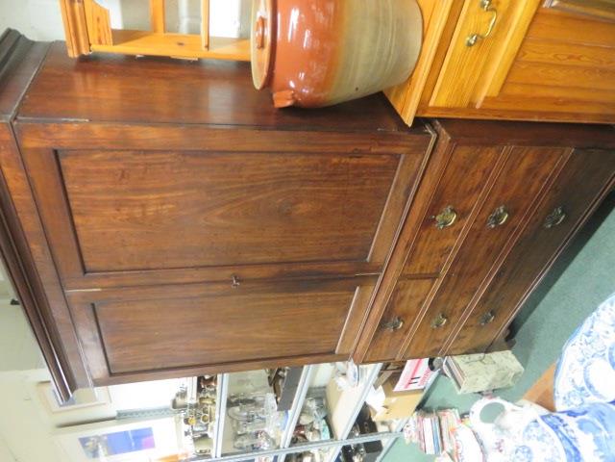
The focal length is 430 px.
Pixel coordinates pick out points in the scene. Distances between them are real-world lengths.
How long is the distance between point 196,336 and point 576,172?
2.68 ft

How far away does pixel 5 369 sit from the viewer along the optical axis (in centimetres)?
120

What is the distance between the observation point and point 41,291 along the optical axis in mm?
737

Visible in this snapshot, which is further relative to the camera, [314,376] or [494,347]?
[314,376]

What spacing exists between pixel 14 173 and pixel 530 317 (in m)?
1.24

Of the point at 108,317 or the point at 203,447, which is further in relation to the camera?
the point at 203,447

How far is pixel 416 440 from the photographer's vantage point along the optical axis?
174cm

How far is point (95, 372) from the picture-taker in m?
0.93

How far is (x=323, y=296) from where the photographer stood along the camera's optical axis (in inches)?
36.6

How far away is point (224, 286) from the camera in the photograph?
32.7 inches

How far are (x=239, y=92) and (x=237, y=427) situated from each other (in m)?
1.62

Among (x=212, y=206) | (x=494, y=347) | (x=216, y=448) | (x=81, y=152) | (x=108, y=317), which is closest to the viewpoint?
(x=81, y=152)

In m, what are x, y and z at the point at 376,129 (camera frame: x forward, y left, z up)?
(0.67, -0.11, 0.16)

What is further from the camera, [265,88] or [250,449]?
[250,449]

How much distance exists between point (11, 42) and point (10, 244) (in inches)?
13.0

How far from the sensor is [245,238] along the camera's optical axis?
76 centimetres

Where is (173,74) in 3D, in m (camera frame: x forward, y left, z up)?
(0.72, 0.22, 0.26)

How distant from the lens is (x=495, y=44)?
0.64 meters

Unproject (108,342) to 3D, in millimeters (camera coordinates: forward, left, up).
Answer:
(877, 404, -225)

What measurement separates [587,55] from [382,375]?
47.7 inches

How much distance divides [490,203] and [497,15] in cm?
32

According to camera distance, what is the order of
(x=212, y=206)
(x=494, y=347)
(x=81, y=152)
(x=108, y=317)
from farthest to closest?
(x=494, y=347) → (x=108, y=317) → (x=212, y=206) → (x=81, y=152)

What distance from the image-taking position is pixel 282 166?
0.68 meters
